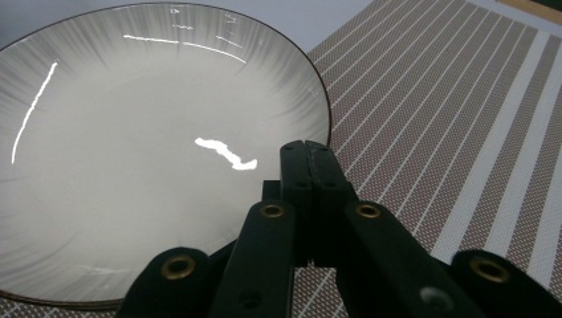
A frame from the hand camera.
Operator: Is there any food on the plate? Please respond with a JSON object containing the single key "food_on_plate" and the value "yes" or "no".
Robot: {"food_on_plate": "no"}
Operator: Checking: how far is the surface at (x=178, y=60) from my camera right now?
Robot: 194 mm.
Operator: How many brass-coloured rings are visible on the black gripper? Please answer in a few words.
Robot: Four brass-coloured rings
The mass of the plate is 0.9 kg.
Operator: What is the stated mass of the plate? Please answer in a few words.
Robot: 0.9 kg
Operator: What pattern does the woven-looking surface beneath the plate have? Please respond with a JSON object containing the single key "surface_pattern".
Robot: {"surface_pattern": "striped"}
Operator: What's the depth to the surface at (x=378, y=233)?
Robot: 64 mm.
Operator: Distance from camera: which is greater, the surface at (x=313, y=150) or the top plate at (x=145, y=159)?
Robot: The top plate at (x=145, y=159).
